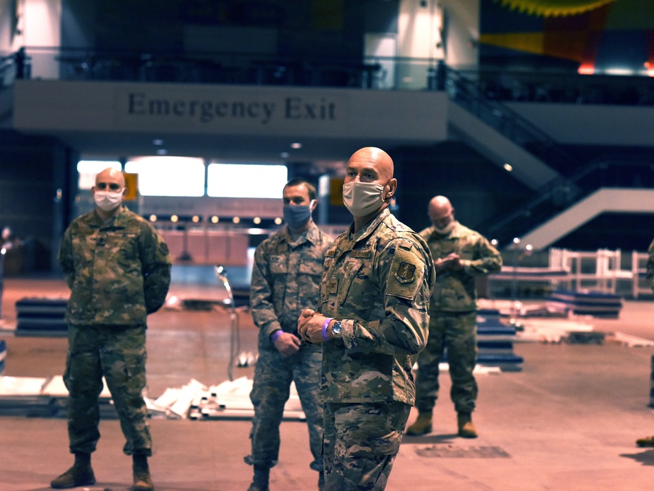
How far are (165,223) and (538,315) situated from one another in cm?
1694

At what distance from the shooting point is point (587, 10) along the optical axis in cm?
2510

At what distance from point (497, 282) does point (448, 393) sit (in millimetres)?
12723

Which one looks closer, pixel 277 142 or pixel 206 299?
pixel 206 299

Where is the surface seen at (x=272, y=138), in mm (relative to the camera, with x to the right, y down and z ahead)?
(-1391, -2721, 21726)

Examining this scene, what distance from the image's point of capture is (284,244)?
205 inches

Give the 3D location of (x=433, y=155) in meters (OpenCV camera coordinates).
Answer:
(3.03, -2.56, 24.13)

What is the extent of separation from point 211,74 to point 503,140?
756cm

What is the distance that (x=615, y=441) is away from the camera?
679 cm

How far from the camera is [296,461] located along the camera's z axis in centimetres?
598

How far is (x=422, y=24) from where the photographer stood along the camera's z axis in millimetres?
23394

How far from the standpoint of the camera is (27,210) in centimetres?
2412

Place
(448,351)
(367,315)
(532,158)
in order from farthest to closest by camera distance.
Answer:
(532,158)
(448,351)
(367,315)

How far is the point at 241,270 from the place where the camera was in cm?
2373

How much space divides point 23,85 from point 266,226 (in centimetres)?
1381

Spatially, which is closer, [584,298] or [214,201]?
[584,298]

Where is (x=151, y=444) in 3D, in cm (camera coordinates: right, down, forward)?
(-107, 121, 520)

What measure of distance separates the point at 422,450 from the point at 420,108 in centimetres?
1510

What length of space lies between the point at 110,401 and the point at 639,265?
19586mm

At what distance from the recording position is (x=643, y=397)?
8688mm

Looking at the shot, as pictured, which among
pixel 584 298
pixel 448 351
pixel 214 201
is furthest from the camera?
pixel 214 201

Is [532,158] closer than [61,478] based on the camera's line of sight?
No

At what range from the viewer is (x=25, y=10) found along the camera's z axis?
22461 mm
